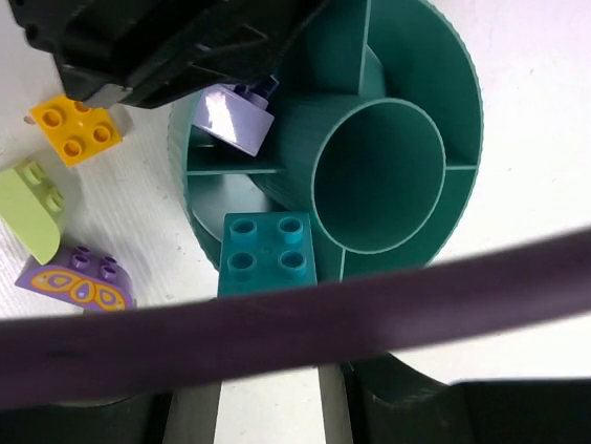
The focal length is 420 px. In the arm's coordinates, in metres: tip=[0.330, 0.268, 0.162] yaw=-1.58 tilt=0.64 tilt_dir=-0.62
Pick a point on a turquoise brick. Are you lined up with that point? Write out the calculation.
Turquoise brick: pixel (266, 251)
Where the gripper would land if it went straight down: (197, 216)
Error right in the picture ~ -0.002 m
Error up in the picture ~ 0.024 m, after correcting for the viewing angle (in raw pixels, the point is below the landing spot)
Picture right, in the arm's axes = (cos(yaw), sin(yaw)) = (cos(-1.58), sin(-1.58)) = (-0.009, -1.000)
Picture up, in the arm's axes = (-sin(yaw), cos(yaw)) = (1.000, -0.009)
Move = error right * picture right + error up * picture up = -0.002 * (-0.009, -1.000) + 0.024 * (1.000, -0.009) = (0.024, 0.002) m
Goal = tip + move = (0.330, 0.268) + (0.024, 0.002) = (0.354, 0.270) m
Distance to move = sqrt(0.024**2 + 0.002**2) = 0.024 m
Lined up (within 0.02 m)? 0.024 >= 0.02, so no
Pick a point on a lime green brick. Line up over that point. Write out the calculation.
Lime green brick: pixel (24, 196)
Where the gripper would land if it went straight down: (197, 216)
Error right in the picture ~ -0.087 m
Error up in the picture ~ 0.028 m
Picture right, in the arm's axes = (cos(yaw), sin(yaw)) = (cos(-1.58), sin(-1.58)) = (-0.009, -1.000)
Picture up, in the arm's axes = (-sin(yaw), cos(yaw)) = (1.000, -0.009)
Move = error right * picture right + error up * picture up = -0.087 * (-0.009, -1.000) + 0.028 * (1.000, -0.009) = (0.029, 0.087) m
Goal = tip + move = (0.330, 0.268) + (0.029, 0.087) = (0.359, 0.355) m
Distance to move = sqrt(0.029**2 + 0.087**2) = 0.092 m
Lined up already (within 0.02 m)? 0.092 >= 0.02, so no
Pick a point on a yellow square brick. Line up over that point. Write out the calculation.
Yellow square brick: pixel (80, 131)
Where the gripper would land if it went straight down: (197, 216)
Error right in the picture ~ -0.059 m
Error up in the picture ~ 0.056 m
Picture right, in the arm's axes = (cos(yaw), sin(yaw)) = (cos(-1.58), sin(-1.58)) = (-0.009, -1.000)
Picture up, in the arm's axes = (-sin(yaw), cos(yaw)) = (1.000, -0.009)
Move = error right * picture right + error up * picture up = -0.059 * (-0.009, -1.000) + 0.056 * (1.000, -0.009) = (0.057, 0.058) m
Goal = tip + move = (0.330, 0.268) + (0.057, 0.058) = (0.387, 0.326) m
Distance to move = sqrt(0.057**2 + 0.058**2) = 0.081 m
Lined up already (within 0.02 m)? 0.081 >= 0.02, so no
